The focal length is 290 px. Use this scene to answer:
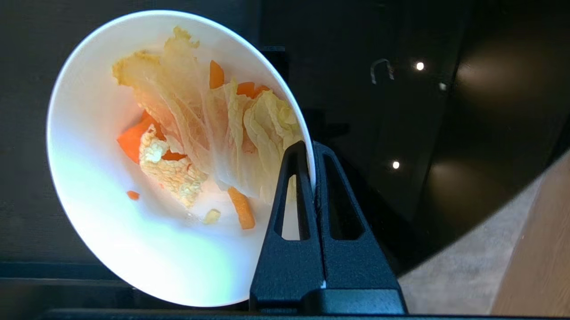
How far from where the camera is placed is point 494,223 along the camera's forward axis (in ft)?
2.38

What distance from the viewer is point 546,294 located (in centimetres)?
80.1

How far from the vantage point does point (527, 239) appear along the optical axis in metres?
0.74

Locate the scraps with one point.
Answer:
(200,129)

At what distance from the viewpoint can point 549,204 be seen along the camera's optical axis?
2.343 ft

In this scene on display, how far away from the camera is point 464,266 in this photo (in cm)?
75.7

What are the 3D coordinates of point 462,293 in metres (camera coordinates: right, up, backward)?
(0.483, -0.365, -0.786)

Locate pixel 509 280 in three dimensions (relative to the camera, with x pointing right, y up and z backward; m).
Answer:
(0.610, -0.326, -0.781)

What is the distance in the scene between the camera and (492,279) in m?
0.78

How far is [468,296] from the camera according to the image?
0.79 metres

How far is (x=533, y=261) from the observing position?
766 mm
